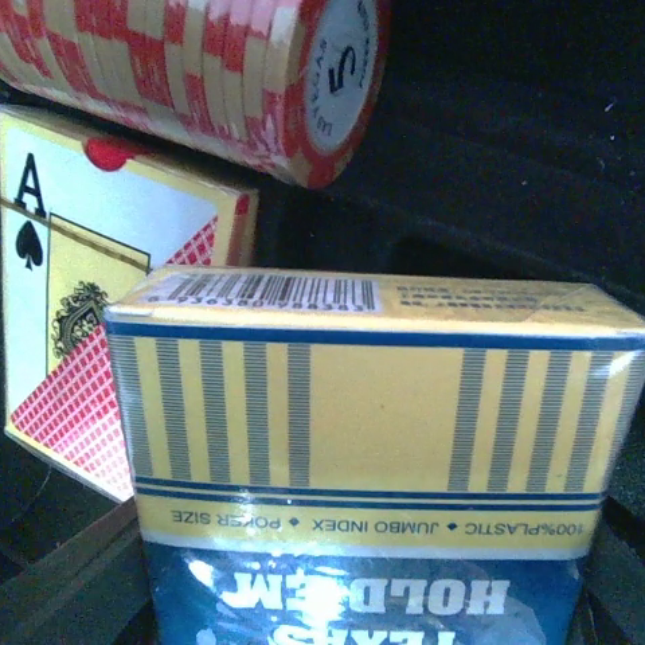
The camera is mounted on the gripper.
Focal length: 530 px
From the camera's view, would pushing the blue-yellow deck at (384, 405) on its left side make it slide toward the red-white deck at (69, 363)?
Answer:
no
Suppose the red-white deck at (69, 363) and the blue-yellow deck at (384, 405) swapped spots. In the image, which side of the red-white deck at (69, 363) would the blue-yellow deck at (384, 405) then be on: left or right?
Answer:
left
